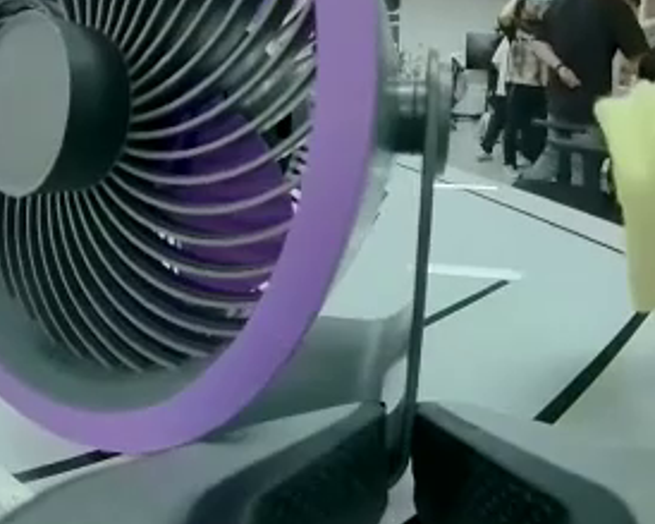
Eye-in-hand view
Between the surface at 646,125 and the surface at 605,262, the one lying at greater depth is the surface at 605,262.
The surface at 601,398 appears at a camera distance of 12.2 cm.
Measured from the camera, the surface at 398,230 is 28.2 cm away.
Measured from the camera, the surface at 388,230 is 28.3 cm away.
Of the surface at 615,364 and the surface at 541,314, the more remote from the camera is the surface at 541,314.
